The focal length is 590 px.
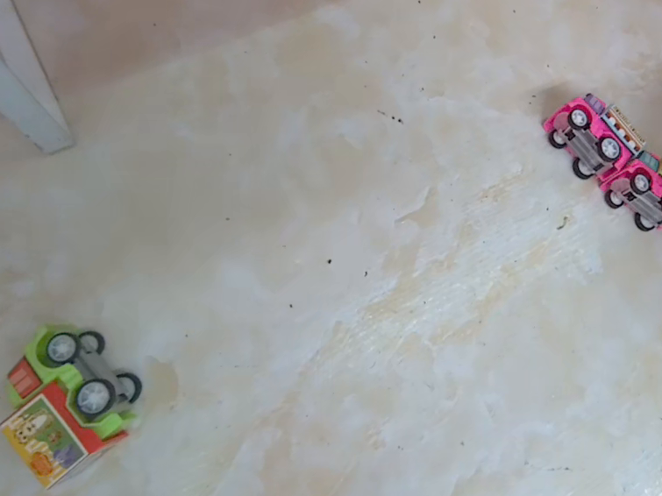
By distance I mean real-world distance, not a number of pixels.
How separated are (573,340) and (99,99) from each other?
25.9 centimetres

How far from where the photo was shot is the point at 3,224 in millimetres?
301

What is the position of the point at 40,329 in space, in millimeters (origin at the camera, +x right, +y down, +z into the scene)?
(-104, 27, 267)

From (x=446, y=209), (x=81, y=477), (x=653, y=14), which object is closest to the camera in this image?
(x=81, y=477)

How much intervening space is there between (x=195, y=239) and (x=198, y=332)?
0.131 feet

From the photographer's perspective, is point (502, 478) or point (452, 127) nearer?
point (502, 478)

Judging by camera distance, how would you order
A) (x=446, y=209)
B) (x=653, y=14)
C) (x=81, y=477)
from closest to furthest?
(x=81, y=477) → (x=446, y=209) → (x=653, y=14)

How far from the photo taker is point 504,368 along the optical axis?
296 mm

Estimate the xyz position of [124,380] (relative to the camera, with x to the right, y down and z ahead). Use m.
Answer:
(-0.081, 0.051, 0.287)

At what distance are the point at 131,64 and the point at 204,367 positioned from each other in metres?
0.14

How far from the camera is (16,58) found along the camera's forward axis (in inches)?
12.31

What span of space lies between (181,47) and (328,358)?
0.529 ft

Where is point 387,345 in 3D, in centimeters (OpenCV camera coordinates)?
(3.1, 4.4, 29.6)

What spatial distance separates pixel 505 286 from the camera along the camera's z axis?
30.3 centimetres

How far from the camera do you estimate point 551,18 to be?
331mm

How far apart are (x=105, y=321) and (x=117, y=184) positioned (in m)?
0.06

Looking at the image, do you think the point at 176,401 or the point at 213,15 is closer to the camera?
the point at 176,401

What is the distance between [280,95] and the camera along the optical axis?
0.32 metres

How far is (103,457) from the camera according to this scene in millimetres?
286

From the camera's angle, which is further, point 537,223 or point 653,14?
point 653,14

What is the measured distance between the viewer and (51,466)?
0.852 ft

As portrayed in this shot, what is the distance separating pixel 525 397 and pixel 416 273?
0.269 ft

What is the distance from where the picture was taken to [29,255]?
0.980ft
